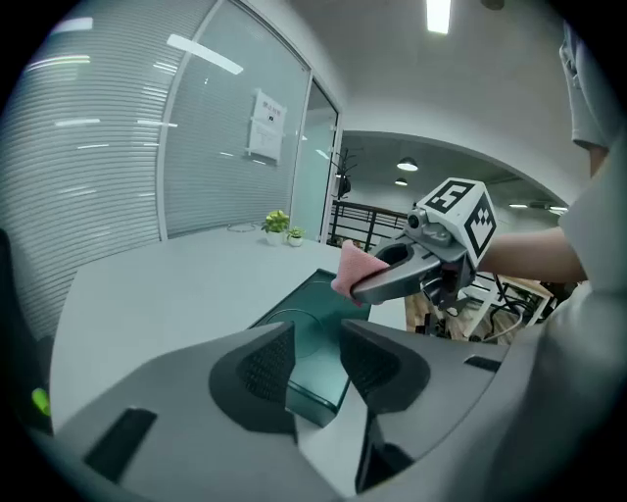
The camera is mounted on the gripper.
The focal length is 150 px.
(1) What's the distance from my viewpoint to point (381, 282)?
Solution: ~147 millimeters
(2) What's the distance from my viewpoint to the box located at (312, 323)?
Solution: ~201 millimeters
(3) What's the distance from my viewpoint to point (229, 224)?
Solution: ~889 millimeters
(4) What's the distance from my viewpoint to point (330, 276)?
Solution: ~320 millimeters
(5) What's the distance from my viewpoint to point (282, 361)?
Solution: ~88 millimeters
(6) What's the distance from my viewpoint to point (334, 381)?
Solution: ~121 millimeters
